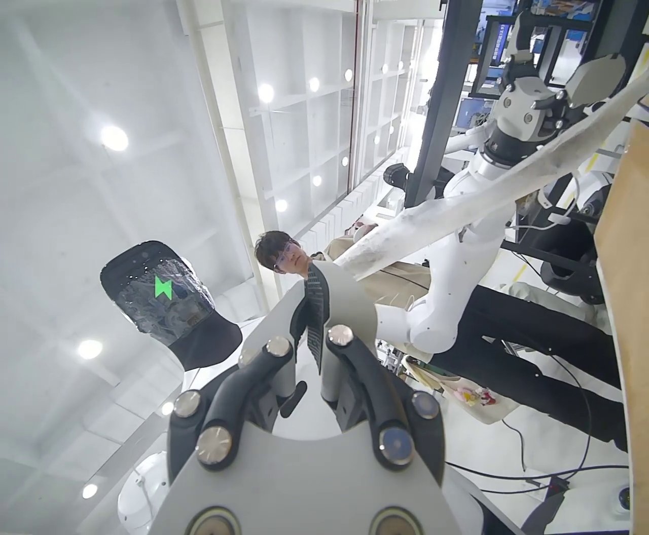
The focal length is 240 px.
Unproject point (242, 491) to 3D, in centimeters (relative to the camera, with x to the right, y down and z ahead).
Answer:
(-1.6, 4.8, 5.0)

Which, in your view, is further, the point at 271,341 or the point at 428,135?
the point at 428,135

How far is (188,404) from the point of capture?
68 millimetres

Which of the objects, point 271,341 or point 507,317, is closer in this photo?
point 271,341

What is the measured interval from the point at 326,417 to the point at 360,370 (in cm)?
37.6

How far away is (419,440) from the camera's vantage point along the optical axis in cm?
6.1

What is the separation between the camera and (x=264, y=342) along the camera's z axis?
89 millimetres

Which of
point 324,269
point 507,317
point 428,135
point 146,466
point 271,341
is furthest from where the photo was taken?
point 507,317

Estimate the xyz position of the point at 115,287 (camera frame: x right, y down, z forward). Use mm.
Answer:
(-375, 41, 444)

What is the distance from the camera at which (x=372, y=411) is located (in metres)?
0.065

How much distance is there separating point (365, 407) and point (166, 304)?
500mm

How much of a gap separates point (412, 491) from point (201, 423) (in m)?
0.055

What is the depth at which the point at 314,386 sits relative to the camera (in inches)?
16.20

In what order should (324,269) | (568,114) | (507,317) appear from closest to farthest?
(324,269) → (568,114) → (507,317)

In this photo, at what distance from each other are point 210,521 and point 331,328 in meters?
0.056

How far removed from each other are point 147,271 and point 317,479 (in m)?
0.534

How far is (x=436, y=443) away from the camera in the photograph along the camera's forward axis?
0.061 m

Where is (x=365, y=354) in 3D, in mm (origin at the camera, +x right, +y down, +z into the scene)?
(15, 29, 79)

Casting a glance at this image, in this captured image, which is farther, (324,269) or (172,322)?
(172,322)

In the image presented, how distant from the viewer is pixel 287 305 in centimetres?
10.6

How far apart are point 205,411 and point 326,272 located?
66 mm

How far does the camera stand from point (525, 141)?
27.4cm

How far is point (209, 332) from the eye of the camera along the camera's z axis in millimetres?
494
